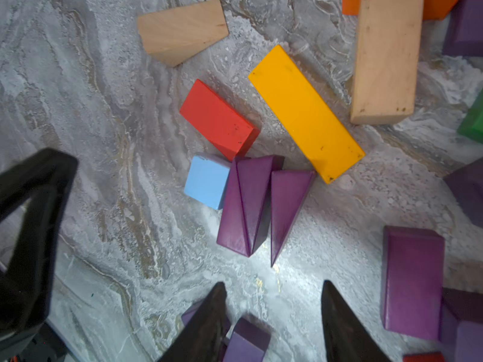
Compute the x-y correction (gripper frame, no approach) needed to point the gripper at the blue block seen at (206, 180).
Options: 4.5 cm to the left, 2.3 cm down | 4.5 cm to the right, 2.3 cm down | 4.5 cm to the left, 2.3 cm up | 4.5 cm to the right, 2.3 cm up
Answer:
4.5 cm to the left, 2.3 cm up
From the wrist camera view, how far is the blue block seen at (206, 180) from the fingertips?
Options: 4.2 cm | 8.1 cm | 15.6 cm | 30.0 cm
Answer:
8.1 cm
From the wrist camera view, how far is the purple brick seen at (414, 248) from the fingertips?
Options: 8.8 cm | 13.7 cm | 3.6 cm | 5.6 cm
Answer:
8.8 cm
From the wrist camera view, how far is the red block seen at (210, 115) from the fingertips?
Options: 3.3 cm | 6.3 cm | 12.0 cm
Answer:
12.0 cm
